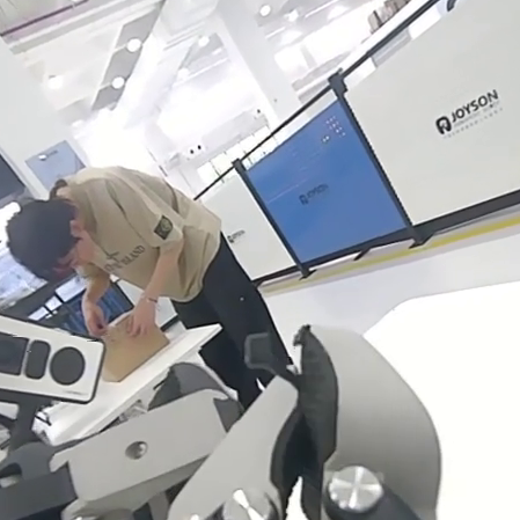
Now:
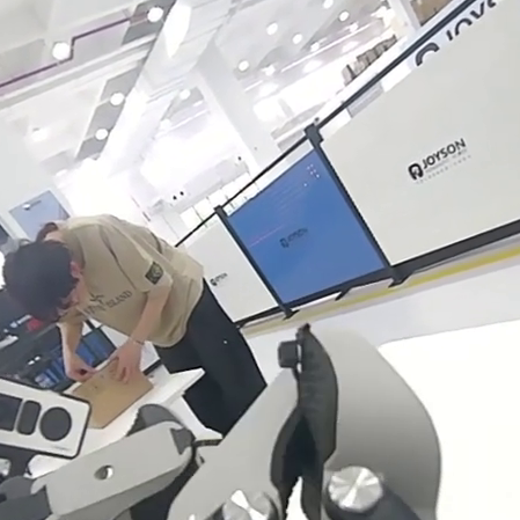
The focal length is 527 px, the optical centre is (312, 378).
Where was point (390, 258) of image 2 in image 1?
[413, 218]
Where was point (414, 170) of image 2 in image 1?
[441, 124]
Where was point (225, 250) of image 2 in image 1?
[242, 206]
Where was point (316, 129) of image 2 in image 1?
[340, 78]
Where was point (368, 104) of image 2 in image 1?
[395, 53]
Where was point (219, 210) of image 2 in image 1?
[237, 164]
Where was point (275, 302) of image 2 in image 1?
[292, 261]
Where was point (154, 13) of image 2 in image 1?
out of view
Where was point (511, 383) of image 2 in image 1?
out of view
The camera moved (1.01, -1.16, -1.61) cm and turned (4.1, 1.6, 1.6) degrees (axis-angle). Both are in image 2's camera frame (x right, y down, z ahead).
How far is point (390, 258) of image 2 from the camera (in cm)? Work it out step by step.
Match in image 1: (413, 218)
Lens distortion: small
Corrected for the turn = (413, 218) rotated by (-4.1, -1.6, -1.6) degrees = (392, 257)
Disparity in x = 392 - 390 = 2 px, too small to triangulate
Depth ~ 320.3 cm
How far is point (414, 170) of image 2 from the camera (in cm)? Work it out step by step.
Match in image 1: (441, 124)
Lens distortion: small
Corrected for the turn = (441, 124) rotated by (-4.1, -1.6, -1.6) degrees = (415, 167)
Disparity in y = 167 - 170 = -3 px, too small to triangulate
Depth ~ 272.7 cm
